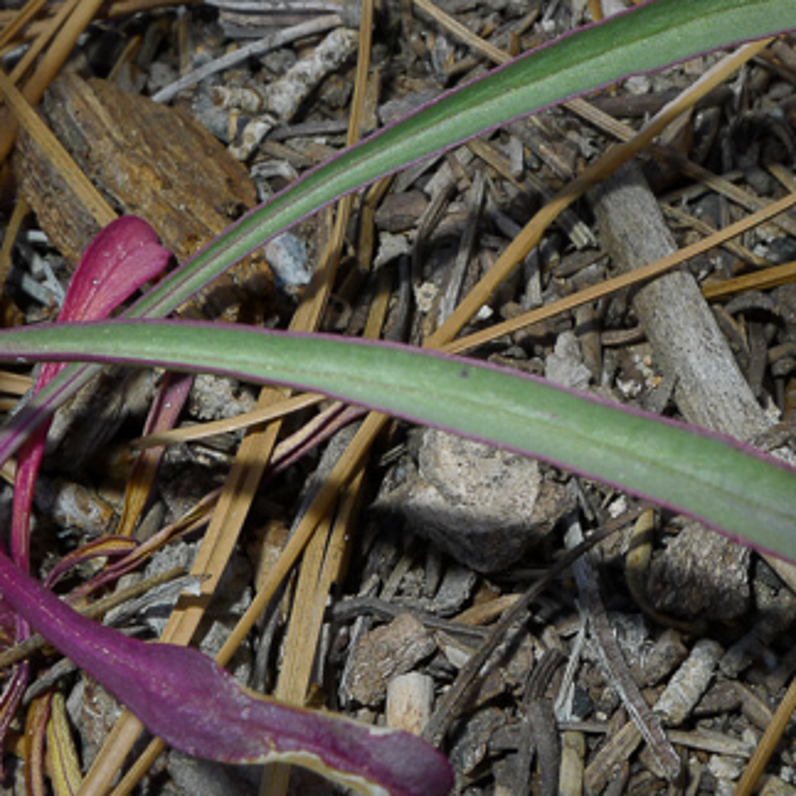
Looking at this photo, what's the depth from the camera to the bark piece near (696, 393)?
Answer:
about 0.111 metres
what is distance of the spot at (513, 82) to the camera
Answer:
about 0.097 metres
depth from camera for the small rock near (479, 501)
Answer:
about 0.106 metres
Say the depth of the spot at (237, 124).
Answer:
about 0.131 metres
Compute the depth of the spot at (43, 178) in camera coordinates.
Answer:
about 0.125 metres
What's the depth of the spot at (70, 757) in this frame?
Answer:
about 0.106 metres
